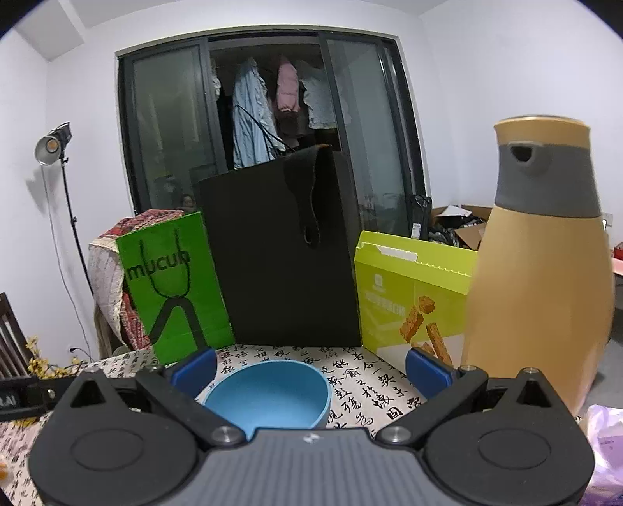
If you stretched a string from the tan bottle located at x=541, y=272 straight to the point at x=438, y=281, how long would it be? -> 15.7 centimeters
Let me know the depth of the tan bottle located at x=541, y=272. -> 14.4 centimeters
From this vantage point, how far off is the bowl located at x=269, y=393? -> 37.3 centimeters
Compute the depth of the black bag located at x=288, y=256 in camera coordinates. -> 47.4 centimeters
I want to know how far the point at x=438, y=281 is from the camera. -> 30.1 centimeters
